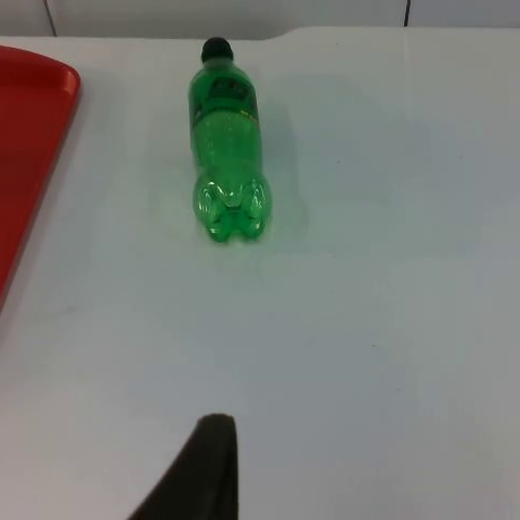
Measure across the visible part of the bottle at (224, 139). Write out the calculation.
Actual span ≈ 5.8 cm
Endpoints: (190, 140), (260, 138)
Apparent span = √((260 − 190)² + (140 − 138)²) = 70 px
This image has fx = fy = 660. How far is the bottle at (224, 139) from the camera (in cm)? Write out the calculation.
Distance from the camera = focal length × actual span ÷ apparent span = 660 × 5.8 ÷ 70 = 54.7 cm
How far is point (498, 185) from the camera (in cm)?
55.7
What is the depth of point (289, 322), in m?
0.47
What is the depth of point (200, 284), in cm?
49.9
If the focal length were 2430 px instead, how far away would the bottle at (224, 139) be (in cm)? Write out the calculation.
Distance from the camera = focal length × actual span ÷ apparent span = 2430 × 5.8 ÷ 70 = 201.3 cm
